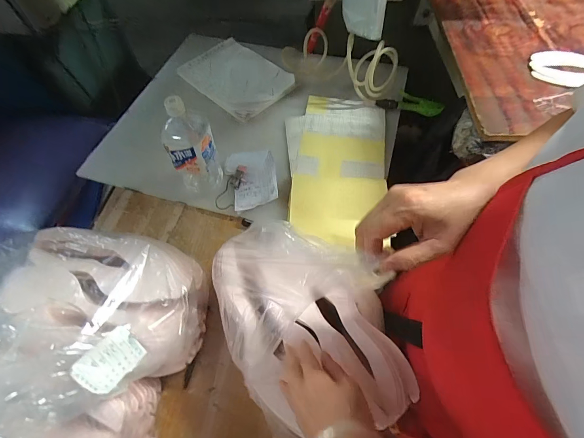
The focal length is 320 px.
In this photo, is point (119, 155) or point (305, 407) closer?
point (305, 407)

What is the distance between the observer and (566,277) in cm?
18.7

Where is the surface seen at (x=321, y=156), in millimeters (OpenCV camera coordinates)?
(66, -140, 709)

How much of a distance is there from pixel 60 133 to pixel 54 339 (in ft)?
3.14

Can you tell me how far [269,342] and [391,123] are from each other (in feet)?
1.93

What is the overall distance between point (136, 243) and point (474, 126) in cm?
58.4

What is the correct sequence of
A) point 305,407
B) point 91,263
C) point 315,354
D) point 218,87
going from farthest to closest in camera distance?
point 218,87 > point 91,263 > point 315,354 > point 305,407

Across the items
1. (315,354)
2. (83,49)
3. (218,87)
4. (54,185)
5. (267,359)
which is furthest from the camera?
(83,49)

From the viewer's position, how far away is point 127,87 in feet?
4.59

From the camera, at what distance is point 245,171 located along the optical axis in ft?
2.23

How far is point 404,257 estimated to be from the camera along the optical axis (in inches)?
10.65

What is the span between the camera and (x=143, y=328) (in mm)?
472

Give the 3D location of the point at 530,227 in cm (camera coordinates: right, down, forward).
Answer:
(15.8, 0.5, 20.9)

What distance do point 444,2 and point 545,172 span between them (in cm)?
64.8

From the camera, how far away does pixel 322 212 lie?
625 mm

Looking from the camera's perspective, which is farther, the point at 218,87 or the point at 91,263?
the point at 218,87

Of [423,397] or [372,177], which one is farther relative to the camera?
[372,177]

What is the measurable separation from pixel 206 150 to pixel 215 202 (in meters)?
0.12

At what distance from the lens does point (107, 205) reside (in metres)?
0.69

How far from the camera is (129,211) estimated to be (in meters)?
0.67

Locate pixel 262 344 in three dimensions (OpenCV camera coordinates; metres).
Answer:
(-0.039, 0.164, 0.409)

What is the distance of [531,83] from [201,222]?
2.189 ft

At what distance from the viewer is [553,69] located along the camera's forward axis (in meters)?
0.56
